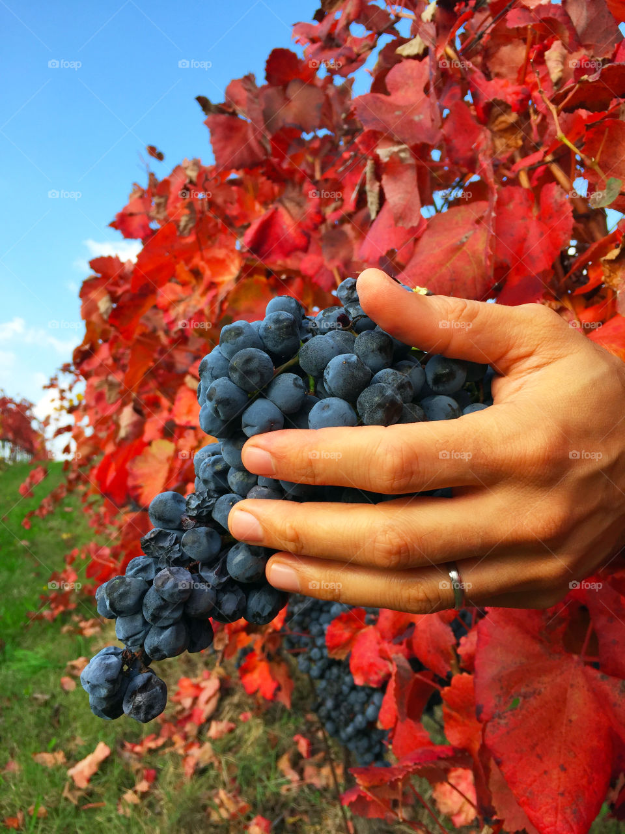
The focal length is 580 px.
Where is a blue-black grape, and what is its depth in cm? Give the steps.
Location: (145, 697)
Edge pixels: (136, 720), (154, 674)
Apparent span = √((154 − 136)² + (720 − 674)²) = 49 px
True span ≈ 1.5 cm
Depth = focal length × true span / apparent span = 580 × 1.5 / 49 = 17.8 cm
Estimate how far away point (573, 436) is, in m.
0.178
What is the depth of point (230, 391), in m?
0.176
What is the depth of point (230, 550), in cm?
19.3
